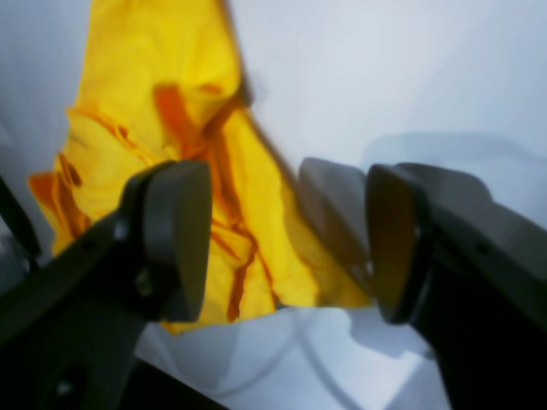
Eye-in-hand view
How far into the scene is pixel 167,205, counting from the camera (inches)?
3.3
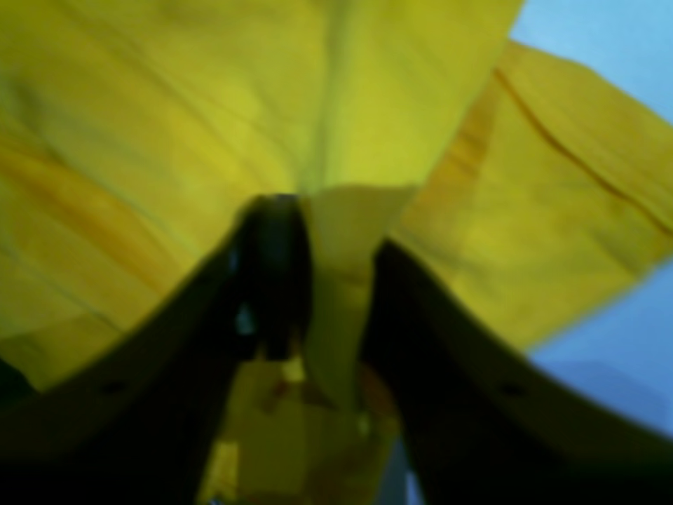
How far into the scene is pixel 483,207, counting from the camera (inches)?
5.2
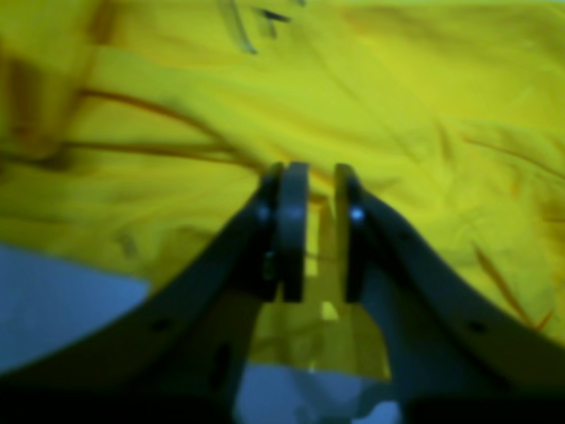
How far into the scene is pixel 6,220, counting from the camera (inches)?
7.3
